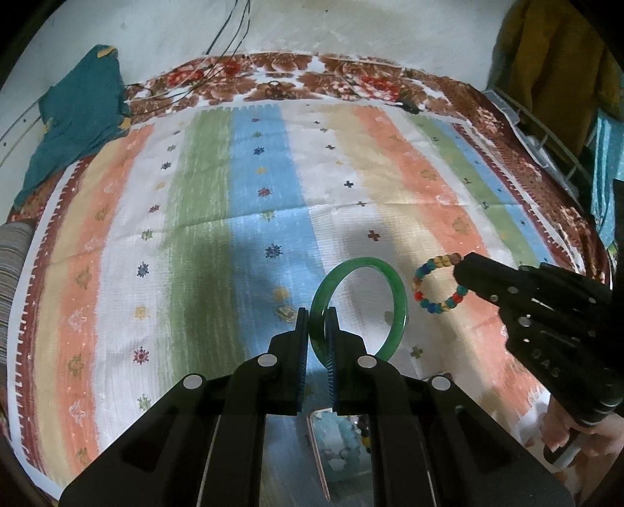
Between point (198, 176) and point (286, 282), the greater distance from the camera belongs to point (198, 176).
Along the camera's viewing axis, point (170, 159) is 0.382 meters out.
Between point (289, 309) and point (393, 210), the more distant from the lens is point (393, 210).
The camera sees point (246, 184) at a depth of 0.368 meters.
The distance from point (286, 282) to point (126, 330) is 0.221 meters.
